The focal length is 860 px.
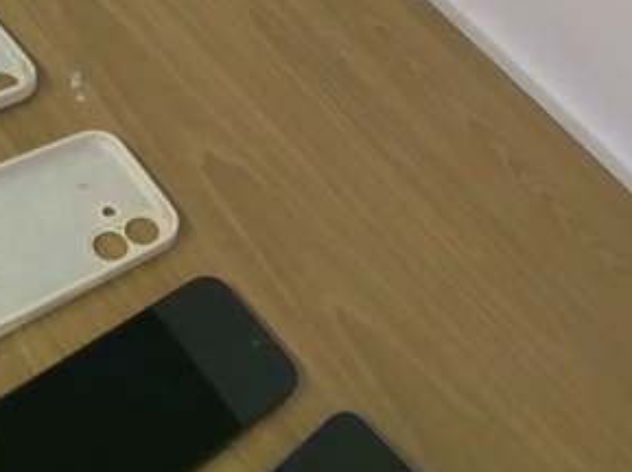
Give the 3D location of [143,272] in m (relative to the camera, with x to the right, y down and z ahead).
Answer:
(-0.081, 0.016, 0.418)

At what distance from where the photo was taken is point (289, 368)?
40.0 centimetres

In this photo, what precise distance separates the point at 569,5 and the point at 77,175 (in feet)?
1.108

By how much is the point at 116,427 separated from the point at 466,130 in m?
0.280

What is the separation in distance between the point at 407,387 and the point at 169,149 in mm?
175

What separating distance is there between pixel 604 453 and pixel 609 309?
0.290 ft

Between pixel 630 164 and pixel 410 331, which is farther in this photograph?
pixel 630 164

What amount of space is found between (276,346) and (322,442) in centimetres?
4.8

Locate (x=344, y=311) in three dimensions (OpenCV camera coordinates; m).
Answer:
(0.015, 0.037, 0.436)

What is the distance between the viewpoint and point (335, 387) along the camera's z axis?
0.413 metres

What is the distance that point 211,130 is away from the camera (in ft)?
1.562

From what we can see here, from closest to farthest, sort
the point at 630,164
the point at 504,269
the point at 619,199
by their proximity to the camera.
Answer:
the point at 504,269 < the point at 619,199 < the point at 630,164

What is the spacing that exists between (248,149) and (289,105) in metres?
0.044

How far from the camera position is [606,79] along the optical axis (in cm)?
56.1

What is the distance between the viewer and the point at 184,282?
41.9 cm

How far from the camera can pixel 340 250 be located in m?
0.456

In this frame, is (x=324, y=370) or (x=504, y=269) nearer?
(x=324, y=370)

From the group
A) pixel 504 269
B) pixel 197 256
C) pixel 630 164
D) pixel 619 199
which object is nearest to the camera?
pixel 197 256

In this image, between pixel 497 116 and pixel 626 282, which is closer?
pixel 626 282

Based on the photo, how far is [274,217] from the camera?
0.456m

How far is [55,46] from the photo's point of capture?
478 millimetres

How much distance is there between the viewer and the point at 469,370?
1.433ft

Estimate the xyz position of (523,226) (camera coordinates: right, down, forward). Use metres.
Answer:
(0.123, -0.006, 0.501)
